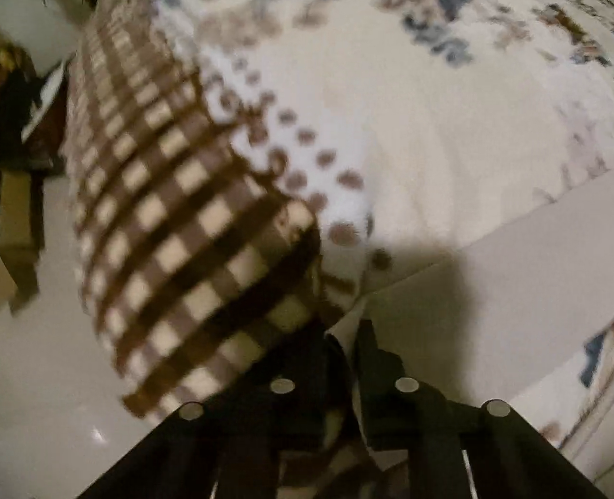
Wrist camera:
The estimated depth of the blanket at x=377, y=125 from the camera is 16.7 cm.
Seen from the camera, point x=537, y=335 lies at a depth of 12.4 cm.
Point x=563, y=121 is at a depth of 17.0 cm.
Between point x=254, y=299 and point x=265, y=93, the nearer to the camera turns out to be point x=254, y=299.
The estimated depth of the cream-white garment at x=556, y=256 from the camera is 13.4 cm.
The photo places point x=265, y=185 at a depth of 15.3 cm.
